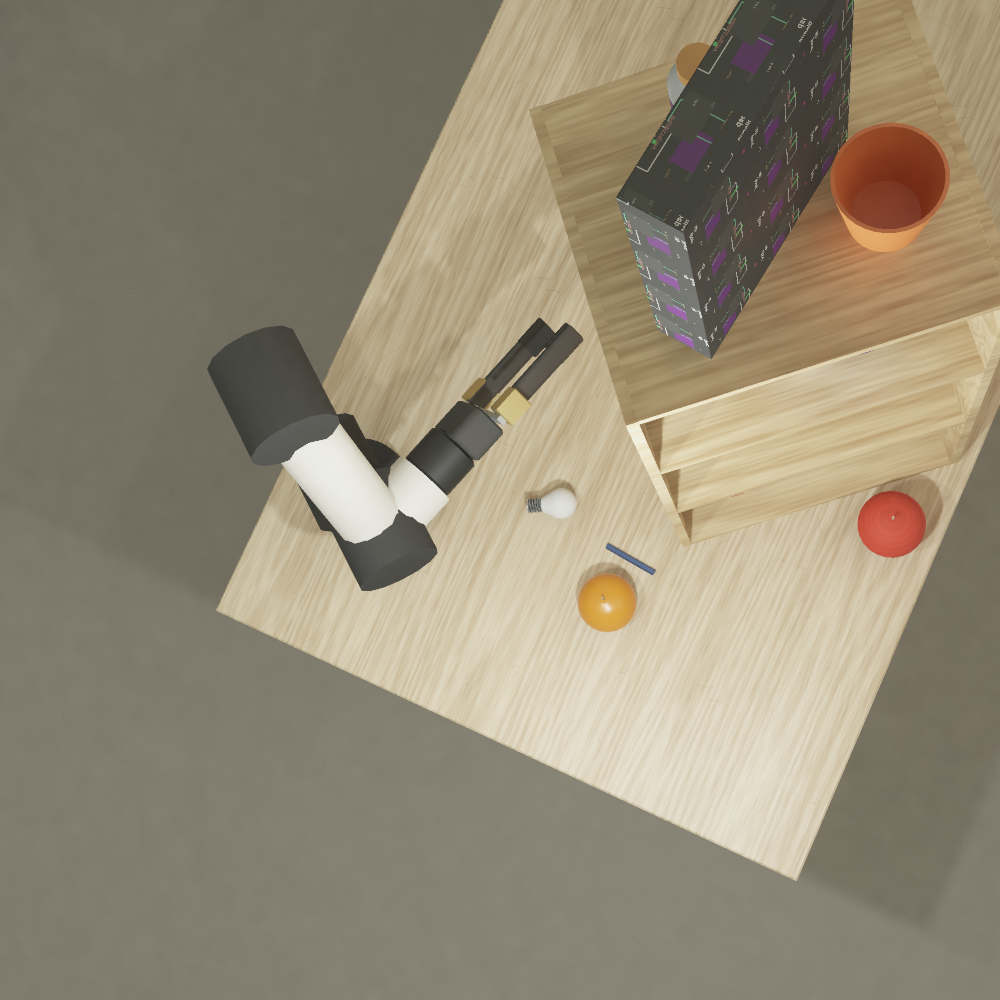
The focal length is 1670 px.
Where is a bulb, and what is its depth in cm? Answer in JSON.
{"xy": [554, 504], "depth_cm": 182.1}
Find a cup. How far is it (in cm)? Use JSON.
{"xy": [889, 184], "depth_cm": 126.1}
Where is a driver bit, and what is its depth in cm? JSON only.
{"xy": [630, 559], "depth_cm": 182.1}
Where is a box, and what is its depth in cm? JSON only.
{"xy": [738, 162], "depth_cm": 102.1}
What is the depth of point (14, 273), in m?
2.966
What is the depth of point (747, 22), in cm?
101.1
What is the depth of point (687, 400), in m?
1.262
